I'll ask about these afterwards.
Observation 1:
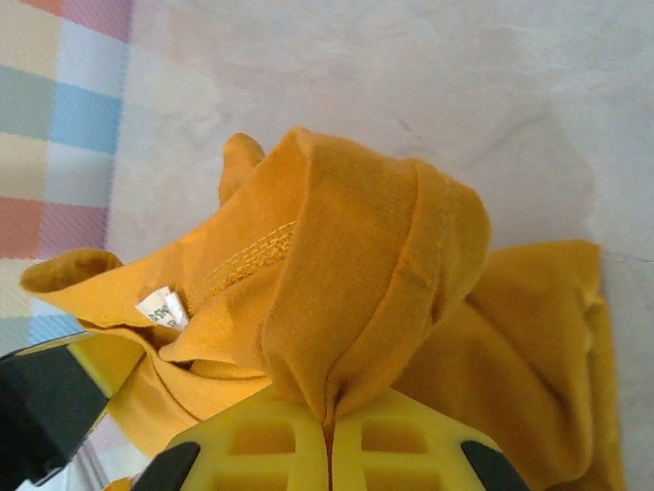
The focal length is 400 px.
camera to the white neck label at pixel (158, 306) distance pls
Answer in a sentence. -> The scene depth at the white neck label at pixel (158, 306) is 5 inches.
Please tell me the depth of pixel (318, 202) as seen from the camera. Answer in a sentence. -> Pixel (318, 202) sits 3 inches from the camera.
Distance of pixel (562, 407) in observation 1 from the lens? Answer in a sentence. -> Along the camera's viewing axis, pixel (562, 407) in observation 1 is 5 inches out.
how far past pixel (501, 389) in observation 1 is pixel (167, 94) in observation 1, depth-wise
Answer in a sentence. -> Relative to pixel (501, 389) in observation 1, pixel (167, 94) in observation 1 is further back by 12 inches.
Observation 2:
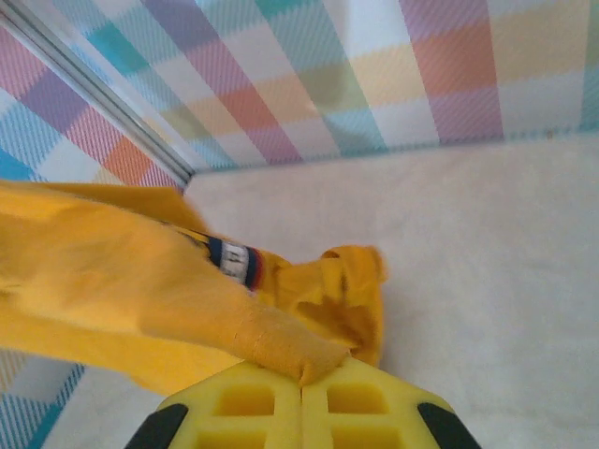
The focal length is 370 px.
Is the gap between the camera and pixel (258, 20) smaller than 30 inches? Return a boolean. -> true
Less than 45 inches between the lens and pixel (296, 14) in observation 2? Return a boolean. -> true
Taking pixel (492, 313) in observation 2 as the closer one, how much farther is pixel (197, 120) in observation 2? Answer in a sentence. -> The camera's distance to pixel (197, 120) in observation 2 is greater than its distance to pixel (492, 313) in observation 2 by 14 inches.
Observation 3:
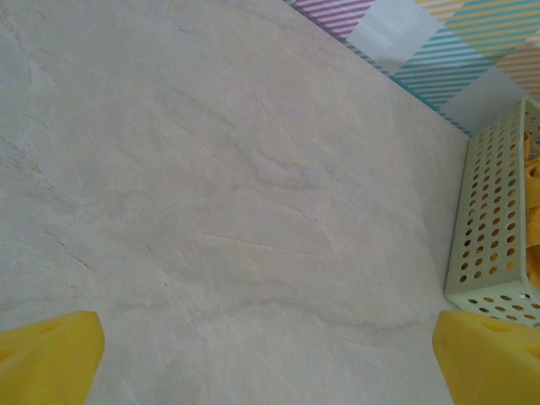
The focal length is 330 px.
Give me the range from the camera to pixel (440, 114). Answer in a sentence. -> The distance between the lens and pixel (440, 114) is 20 inches.
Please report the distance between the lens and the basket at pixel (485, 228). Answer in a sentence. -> The camera sees the basket at pixel (485, 228) at a depth of 13 inches.
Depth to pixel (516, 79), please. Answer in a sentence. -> In camera coordinates, pixel (516, 79) has a depth of 17 inches.
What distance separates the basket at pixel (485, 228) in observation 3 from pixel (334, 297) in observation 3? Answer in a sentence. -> As the crow flies, the basket at pixel (485, 228) in observation 3 to pixel (334, 297) in observation 3 is 7 inches.
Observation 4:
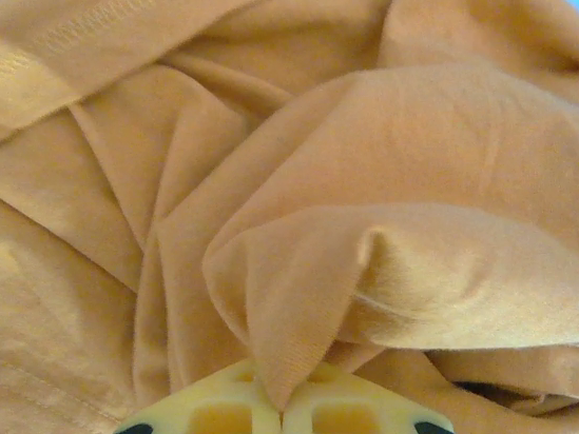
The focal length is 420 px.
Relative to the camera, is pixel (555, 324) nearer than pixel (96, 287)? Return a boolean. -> true
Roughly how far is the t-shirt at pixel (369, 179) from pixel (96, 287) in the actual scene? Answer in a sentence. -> The vector from the t-shirt at pixel (369, 179) to pixel (96, 287) has a length of 4 inches.
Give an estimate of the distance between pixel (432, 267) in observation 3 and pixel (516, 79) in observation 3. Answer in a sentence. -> Between pixel (432, 267) in observation 3 and pixel (516, 79) in observation 3, the distance is 11 inches.
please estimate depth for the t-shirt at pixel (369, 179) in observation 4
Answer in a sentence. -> The estimated depth of the t-shirt at pixel (369, 179) in observation 4 from the camera is 5 inches.
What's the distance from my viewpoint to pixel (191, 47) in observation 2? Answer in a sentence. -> Pixel (191, 47) in observation 2 lies at roughly 23 inches from the camera.
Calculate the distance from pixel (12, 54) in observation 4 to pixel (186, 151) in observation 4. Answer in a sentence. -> Measured point to point, pixel (12, 54) in observation 4 and pixel (186, 151) in observation 4 are 2 inches apart.
